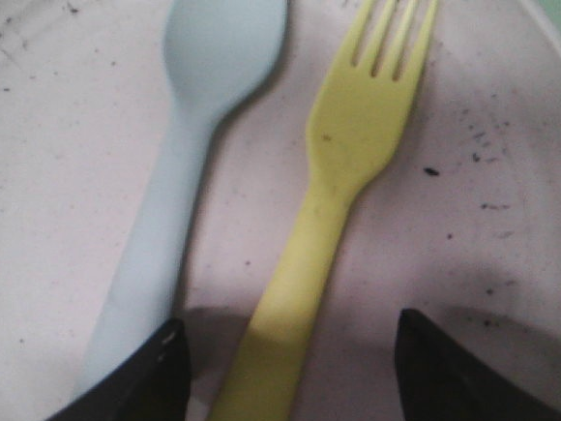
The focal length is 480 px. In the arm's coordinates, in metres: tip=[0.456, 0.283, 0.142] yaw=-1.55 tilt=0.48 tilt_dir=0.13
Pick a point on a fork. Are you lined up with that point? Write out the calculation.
Fork: at (364, 101)
Where the gripper would land: (299, 351)
Offset right in the picture ≈ 0.019 m
Offset up in the picture ≈ 0.064 m
Picture right, in the arm's axes = (cos(yaw), sin(yaw)) = (cos(-1.55), sin(-1.55)) = (0.021, -1.000)
Picture up, in the arm's axes = (-sin(yaw), cos(yaw)) = (1.000, 0.021)
Move = offset right × picture right + offset up × picture up = 0.019 × (0.021, -1.000) + 0.064 × (1.000, 0.021) = (0.064, -0.018) m
New position = tip + move = (0.456, 0.283) + (0.064, -0.018) = (0.520, 0.265) m
Distance to move = √(0.064² + (-0.018)²) = 0.066 m
Lined up (within 0.02 m)? 0.066 ≥ 0.02, so no
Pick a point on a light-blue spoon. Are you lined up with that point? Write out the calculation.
Light-blue spoon: at (222, 44)
Where the gripper would land: (299, 351)
Offset right in the picture ≈ -0.018 m
Offset up in the picture ≈ 0.081 m
Picture right, in the arm's axes = (cos(yaw), sin(yaw)) = (cos(-1.55), sin(-1.55)) = (0.021, -1.000)
Picture up, in the arm's axes = (-sin(yaw), cos(yaw)) = (1.000, 0.021)
Move = offset right × picture right + offset up × picture up = -0.018 × (0.021, -1.000) + 0.081 × (1.000, 0.021) = (0.081, 0.020) m
New position = tip + move = (0.456, 0.283) + (0.081, 0.020) = (0.537, 0.303) m
Distance to move = √(0.081² + 0.020²) = 0.083 m
Lined up (within 0.02 m)? 0.083 ≥ 0.02, so no
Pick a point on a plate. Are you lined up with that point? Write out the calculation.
Plate: at (487, 244)
Where the gripper would land: (299, 351)
Offset right in the picture ≈ 0.052 m
Offset up in the picture ≈ 0.026 m
Picture right, in the arm's axes = (cos(yaw), sin(yaw)) = (cos(-1.55), sin(-1.55)) = (0.021, -1.000)
Picture up, in the arm's axes = (-sin(yaw), cos(yaw)) = (1.000, 0.021)
Move = offset right × picture right + offset up × picture up = 0.052 × (0.021, -1.000) + 0.026 × (1.000, 0.021) = (0.027, -0.051) m
New position = tip + move = (0.456, 0.283) + (0.027, -0.051) = (0.483, 0.232) m
Distance to move = √(0.027² + (-0.051)²) = 0.058 m
Lined up (within 0.02 m)? 0.058 ≥ 0.02, so no
